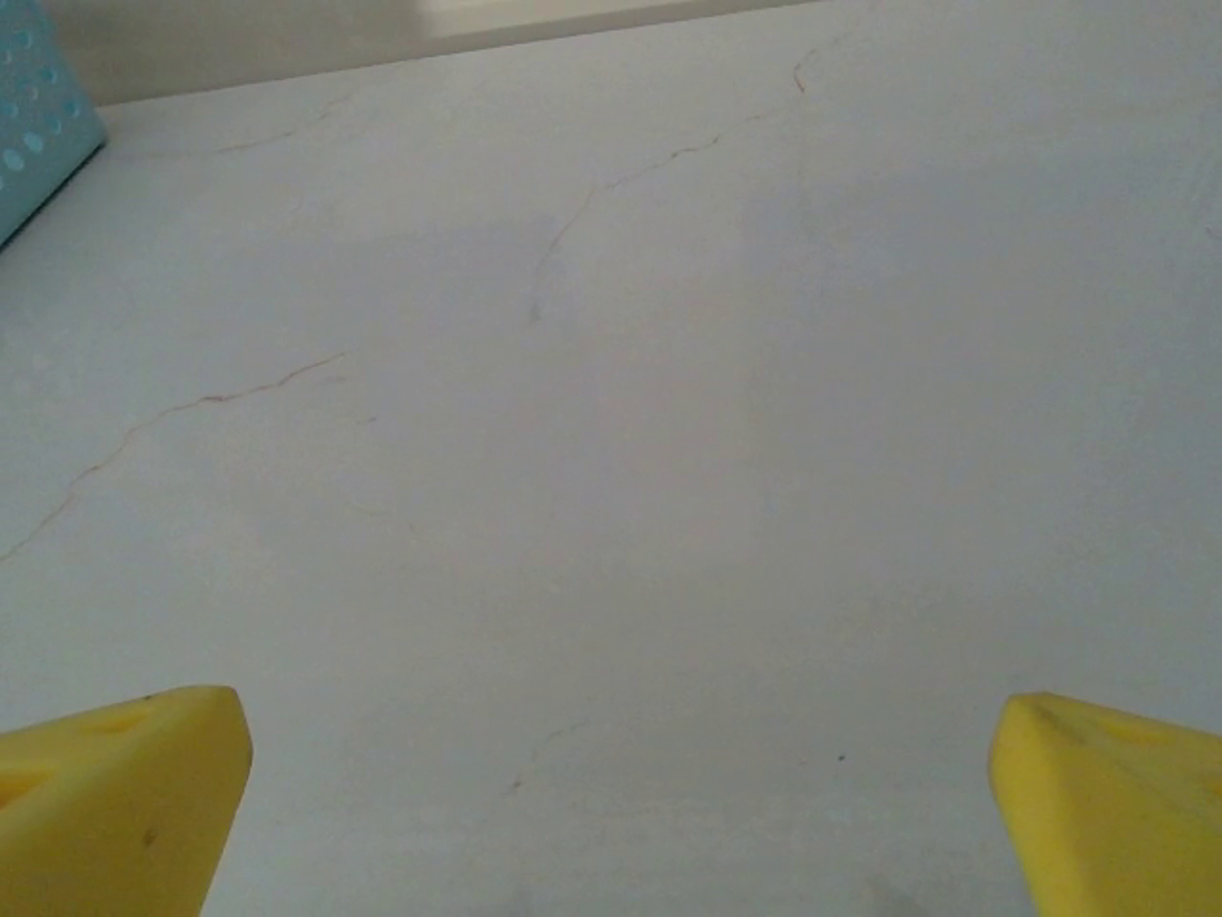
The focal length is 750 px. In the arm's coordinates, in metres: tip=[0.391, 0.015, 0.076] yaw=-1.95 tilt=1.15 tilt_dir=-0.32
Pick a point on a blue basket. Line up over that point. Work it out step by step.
Blue basket: at (52, 132)
Going straight down, the gripper lands at: (660, 841)
Offset right in the image: about -0.263 m
Offset up in the image: about 0.289 m
Image right, in the arm's axes = (cos(yaw), sin(yaw)) = (cos(-1.95), sin(-1.95)) = (-0.370, -0.929)
Image up, in the arm's axes = (-sin(yaw), cos(yaw)) = (0.929, -0.370)
Move = offset right * image right + offset up * image up = -0.263 * (-0.370, -0.929) + 0.289 * (0.929, -0.370) = (0.366, 0.137) m
Goal = tip + move = (0.391, 0.015) + (0.366, 0.137) = (0.757, 0.152) m
Distance to move = sqrt(0.366^2 + 0.137^2) = 0.391 m
Lined up to begin with (within 0.02 m)? 0.391 >= 0.02, so no
